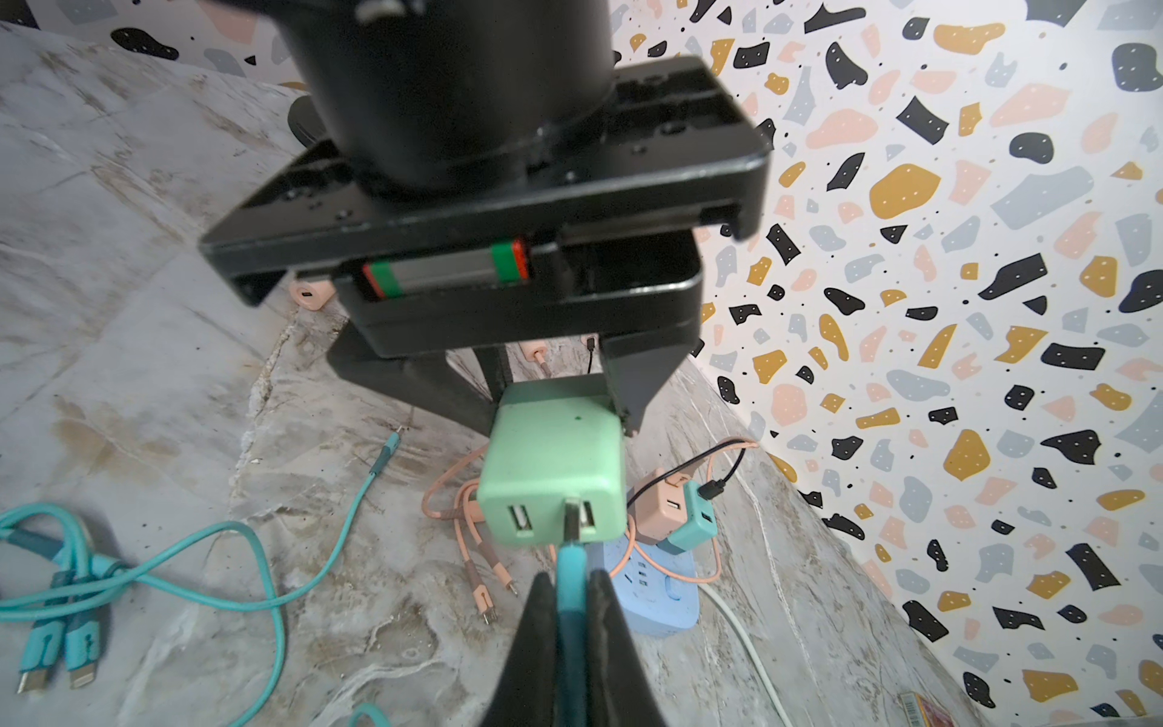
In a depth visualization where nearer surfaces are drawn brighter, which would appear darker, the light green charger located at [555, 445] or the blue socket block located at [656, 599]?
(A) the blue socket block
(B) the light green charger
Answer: (A)
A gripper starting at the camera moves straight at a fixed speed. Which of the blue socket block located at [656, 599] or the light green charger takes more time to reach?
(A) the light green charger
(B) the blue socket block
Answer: (B)
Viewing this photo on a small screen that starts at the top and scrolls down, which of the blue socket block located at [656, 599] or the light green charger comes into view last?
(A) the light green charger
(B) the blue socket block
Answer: (B)
